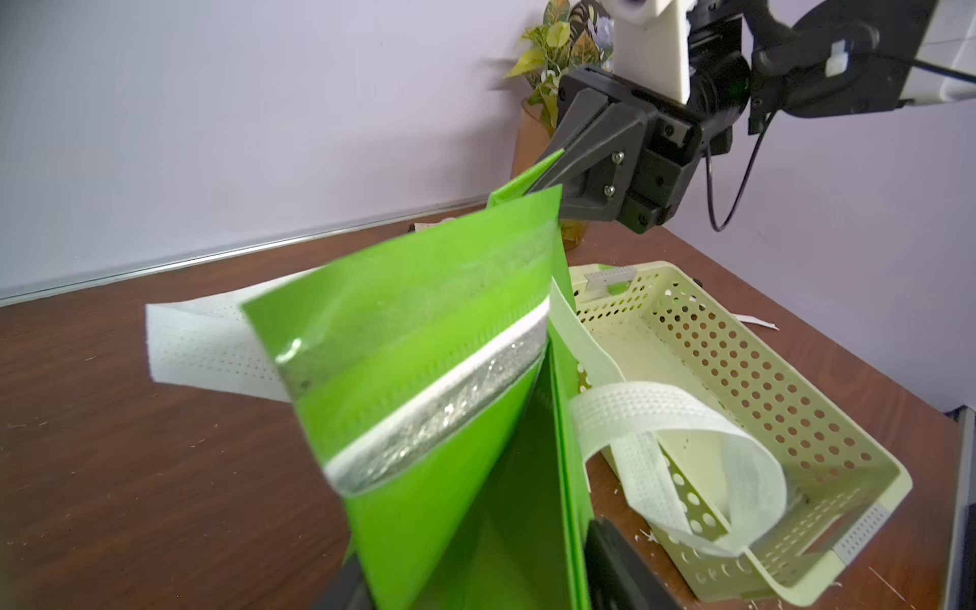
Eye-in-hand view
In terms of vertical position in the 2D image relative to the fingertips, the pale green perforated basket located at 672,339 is further up.
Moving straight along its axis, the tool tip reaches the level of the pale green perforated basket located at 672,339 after 0.335 meters.
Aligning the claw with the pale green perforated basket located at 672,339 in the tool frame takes 0.244 meters right and 0.129 meters down.
